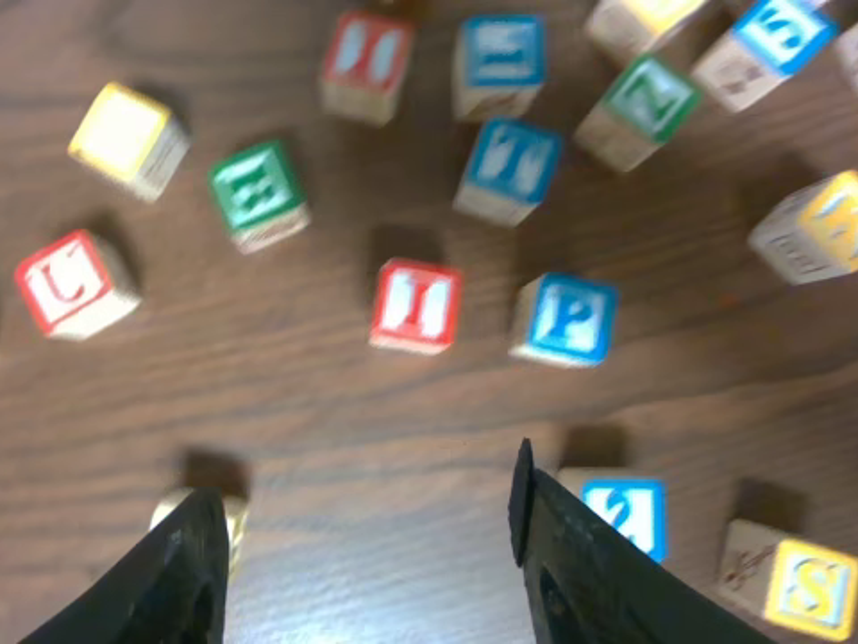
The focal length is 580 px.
How far apart are the fingertips and the red-edged cube located at (419,288)? A rough figure will do. Spell it out.
Five inches.

If I wanted my jaws lined up with the block located at (835,222), how far would I slide sideways? A rough figure will do. Spell it out.
Right: seven inches.

How far is the blue-lettered cube located at (513,161) from the fingertips, broken down into sideways, up-down and forward-back? A rough figure will do. Spell it out.
Right: two inches, then up: one inch, then forward: six inches.

What's the approach-axis offset to the block located at (835,222) from the fingertips? A rough figure will do. Spell it out.
Six inches.

